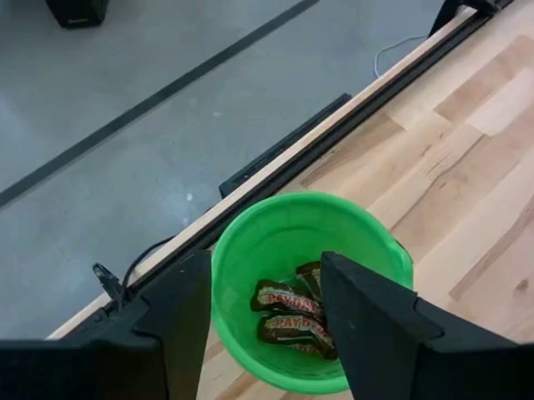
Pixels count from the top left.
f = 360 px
Question: Calculate the gripper-frame translation, excluding approach, that aligns the gripper with the dark brown candy at column 292, row 329.
Answer: 49 mm right, 194 mm down

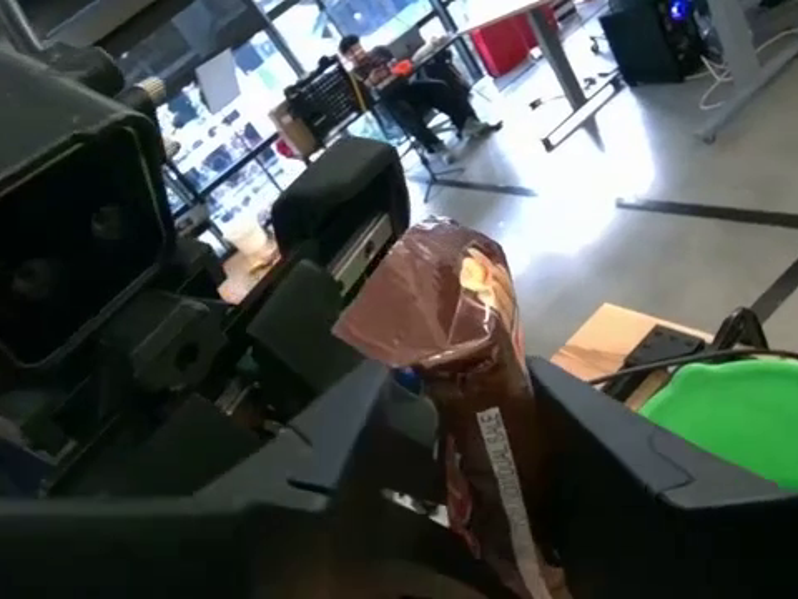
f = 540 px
Question: Calculate the gripper-frame translation, excluding approach, that aligns the gripper with the brown-wrapped candy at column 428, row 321.
Answer: 9 mm left, 20 mm up

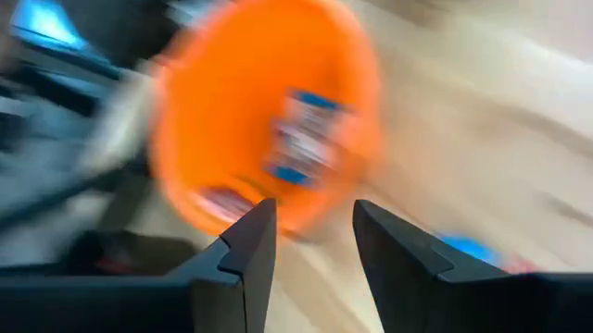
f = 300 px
Question: Calculate the gripper-frame translation, excluding approach, that aligns the gripper with the orange bucket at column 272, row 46.
Answer: 29 mm left, 60 mm up

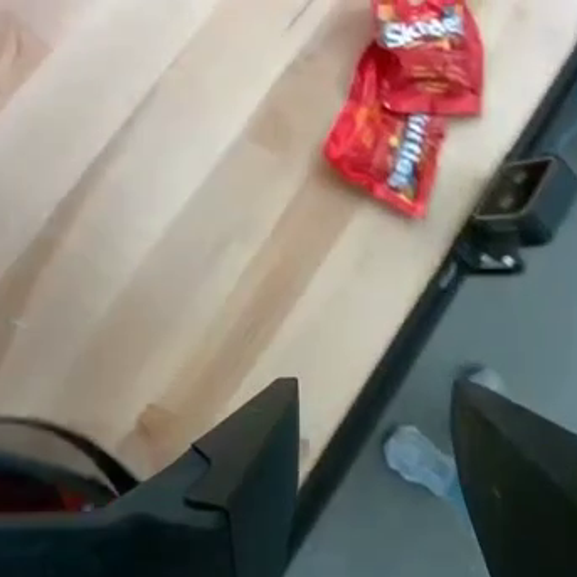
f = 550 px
Question: Calculate the gripper-frame translation, excluding approach, that aligns the gripper with the red candy packet at column 381, row 150.
Answer: 19 mm right, 34 mm up

